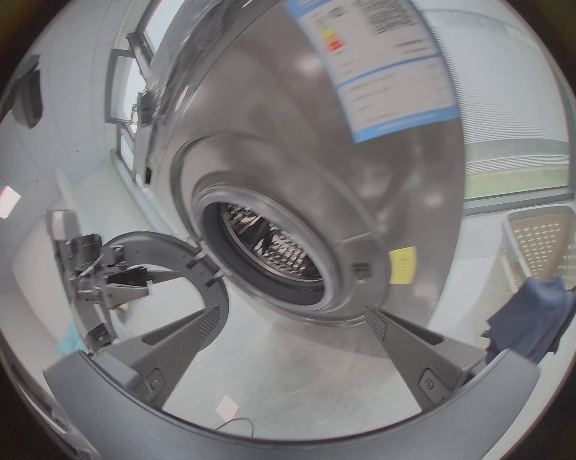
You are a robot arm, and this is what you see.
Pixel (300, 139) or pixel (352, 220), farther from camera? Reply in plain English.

Of pixel (300, 139) and pixel (352, 220), the one with the larger depth is pixel (352, 220).

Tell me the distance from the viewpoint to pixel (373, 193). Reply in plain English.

Looking through the camera, pixel (373, 193) is about 102 millimetres away.

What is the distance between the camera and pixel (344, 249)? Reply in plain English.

The depth of pixel (344, 249) is 161 millimetres.

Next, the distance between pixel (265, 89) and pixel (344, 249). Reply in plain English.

The segment joining pixel (265, 89) and pixel (344, 249) has a length of 161 millimetres.

